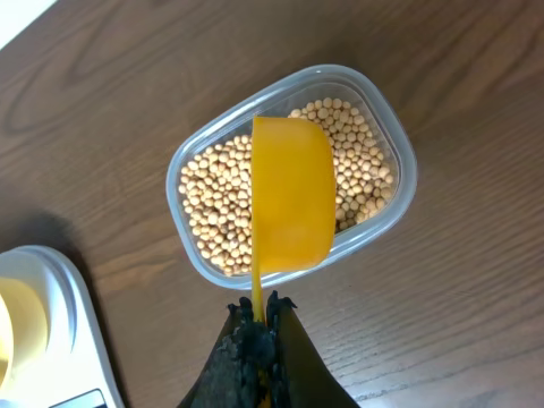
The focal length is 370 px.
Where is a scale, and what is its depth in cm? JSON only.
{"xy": [66, 381], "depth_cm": 34.1}
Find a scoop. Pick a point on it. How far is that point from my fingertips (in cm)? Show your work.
Where the fingertips would meet: at (249, 337), depth ≈ 9.5 cm
Scoop: at (292, 168), depth ≈ 12.4 cm
Forward = object depth − fingertip depth = 12.4 − 9.5 = 2.9 cm
Right of the fingertips ≈ 1.5 cm
Down from the fingertips ≈ -4.6 cm
Total distance = √(forward² + right² + down²) = √(2.9² + 1.5² + (-4.6)²) = 5.6 cm
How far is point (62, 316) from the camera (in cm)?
33.4
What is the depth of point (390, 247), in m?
0.277
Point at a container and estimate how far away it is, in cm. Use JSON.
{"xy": [323, 81], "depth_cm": 24.1}
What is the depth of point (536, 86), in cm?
25.5
